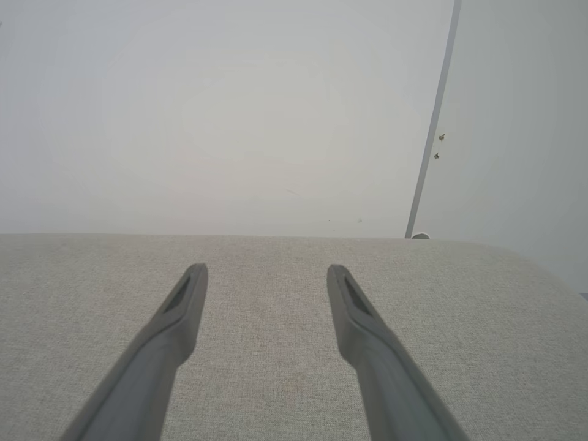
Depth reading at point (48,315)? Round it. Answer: Roughly 28cm
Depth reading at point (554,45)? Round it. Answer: Roughly 53cm
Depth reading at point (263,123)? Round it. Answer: Roughly 54cm
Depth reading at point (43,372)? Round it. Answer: Roughly 23cm
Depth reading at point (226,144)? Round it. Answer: Roughly 56cm
